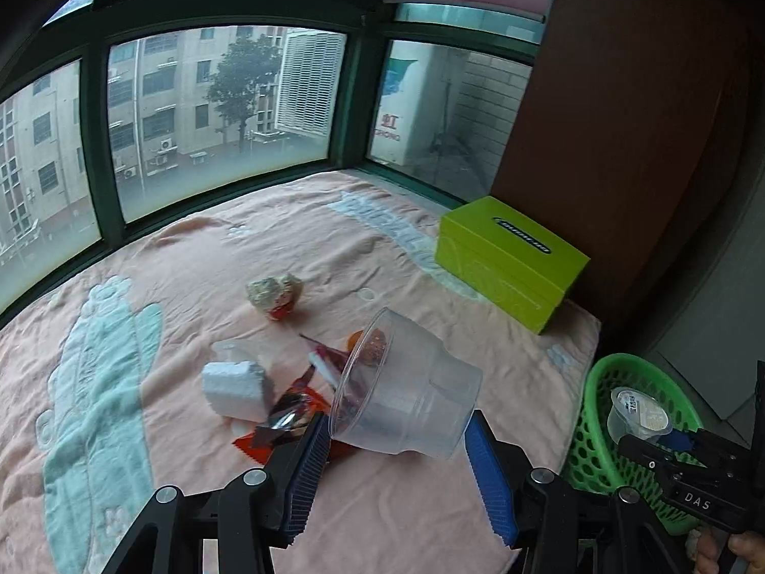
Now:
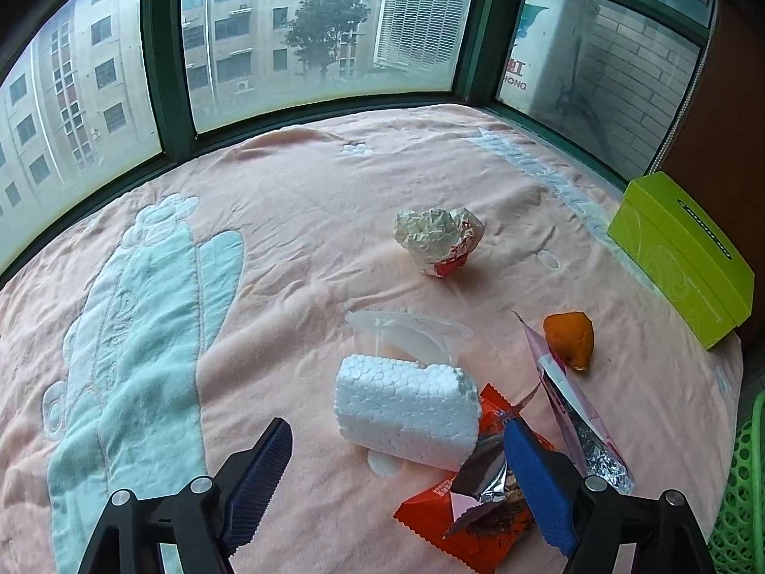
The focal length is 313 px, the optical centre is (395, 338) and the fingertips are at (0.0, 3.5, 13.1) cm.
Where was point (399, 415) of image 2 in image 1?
[227, 388]
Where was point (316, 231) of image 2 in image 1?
[206, 299]
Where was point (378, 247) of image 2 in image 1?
[242, 306]
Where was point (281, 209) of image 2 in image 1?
[185, 286]
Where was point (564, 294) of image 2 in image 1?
[373, 316]
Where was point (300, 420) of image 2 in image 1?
[195, 409]
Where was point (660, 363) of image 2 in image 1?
[468, 352]
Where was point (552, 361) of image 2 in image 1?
[316, 356]
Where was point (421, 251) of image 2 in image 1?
[259, 306]
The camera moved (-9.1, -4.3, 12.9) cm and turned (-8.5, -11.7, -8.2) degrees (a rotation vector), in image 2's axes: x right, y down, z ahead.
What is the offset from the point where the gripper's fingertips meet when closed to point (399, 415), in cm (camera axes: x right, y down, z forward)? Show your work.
Match in image 1: (227, 388)
Lens distortion: too large to triangulate
Estimated depth ~ 12.1 cm
Right of the camera = (x - centre x) * depth / focal length = (399 - 395) * 12.1 / 313 = 0.2 cm
Down from the camera = (y - centre y) * depth / focal length = (415 - 338) * 12.1 / 313 = 3.0 cm
From the fingertips = (right, down, depth) - fingertips = (0.2, 3.0, 12.1) - (0.0, 3.5, 13.1) = (0.2, -0.5, -1.0) cm
Would closing now pinch that exact spot? yes
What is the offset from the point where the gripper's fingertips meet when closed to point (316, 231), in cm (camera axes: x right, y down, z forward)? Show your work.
Match in image 1: (206, 299)
Lens distortion: too large to triangulate
Estimated depth ~ 25.4 cm
Right of the camera ~ -6.8 cm
Down from the camera ~ -9.3 cm
From the fingertips = (right, down, depth) - fingertips = (-6.8, -9.3, 25.4) - (0.0, 3.5, 13.1) = (-6.8, -12.8, 12.3) cm
Would closing now pinch that exact spot? no
